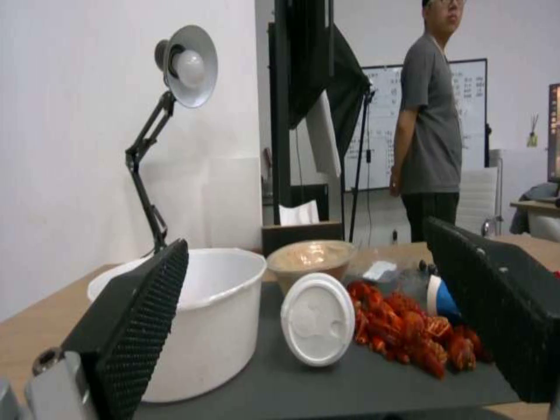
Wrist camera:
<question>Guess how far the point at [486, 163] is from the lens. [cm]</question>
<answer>Around 277 centimeters.</answer>
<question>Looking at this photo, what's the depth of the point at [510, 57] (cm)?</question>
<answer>269 centimeters from the camera.</answer>
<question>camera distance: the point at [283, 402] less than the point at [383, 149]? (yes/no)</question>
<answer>Yes</answer>
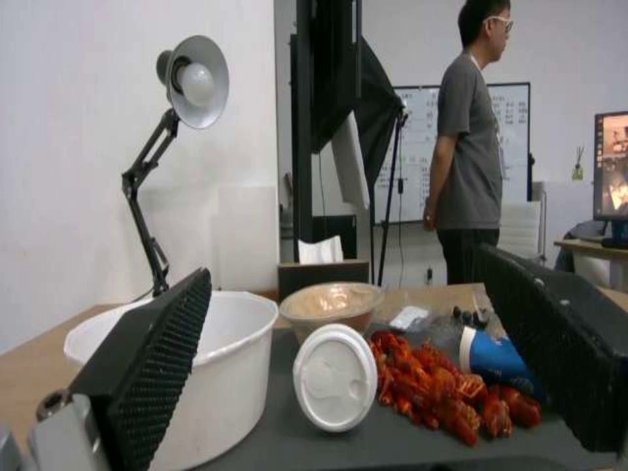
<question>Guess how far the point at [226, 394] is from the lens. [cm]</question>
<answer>Around 30 centimeters.</answer>
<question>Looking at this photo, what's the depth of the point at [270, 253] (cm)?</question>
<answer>82 centimeters from the camera.</answer>
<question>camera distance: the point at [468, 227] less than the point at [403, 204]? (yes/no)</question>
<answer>Yes</answer>
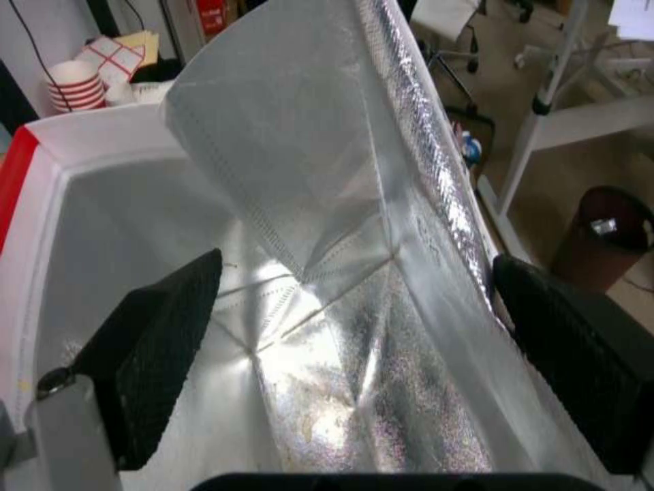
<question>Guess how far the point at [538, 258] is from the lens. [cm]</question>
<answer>Around 129 centimeters.</answer>
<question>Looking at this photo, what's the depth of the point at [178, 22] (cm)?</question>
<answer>159 centimeters from the camera.</answer>
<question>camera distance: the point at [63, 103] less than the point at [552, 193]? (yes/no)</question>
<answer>Yes</answer>
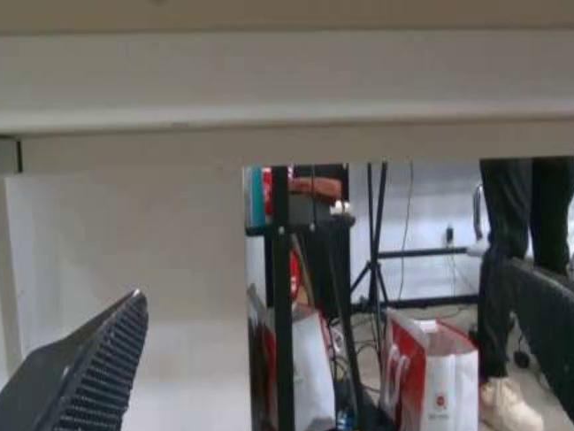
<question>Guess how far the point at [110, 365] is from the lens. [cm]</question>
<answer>Around 9 centimeters.</answer>
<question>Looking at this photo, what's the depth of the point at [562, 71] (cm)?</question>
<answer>32 centimeters from the camera.</answer>
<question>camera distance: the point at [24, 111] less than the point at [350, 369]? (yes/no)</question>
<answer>Yes</answer>
